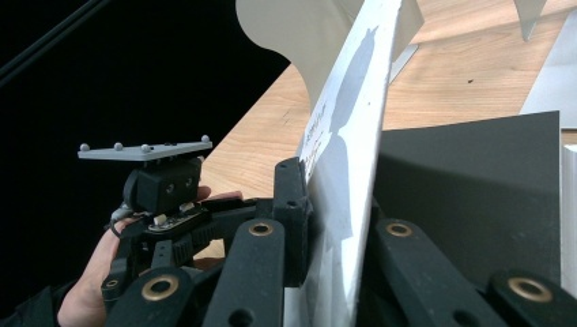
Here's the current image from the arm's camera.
(1) Pixel (554, 161) is how far from the camera?
Solution: 6.4 inches
(2) Which is nearest the camera out of pixel (482, 109) and pixel (82, 82)?
Solution: pixel (482, 109)
(3) pixel (317, 263) further from lens than pixel (170, 33)
Solution: no
(4) What is the distance between pixel (482, 109) and pixel (170, 33), measured point to point?
Solution: 34.5 inches
(5) is pixel (278, 51) more distant from the lens than pixel (395, 139)
Solution: yes
(6) Give an estimate of the distance between pixel (395, 139) and pixel (82, 82).
Solution: 34.3 inches
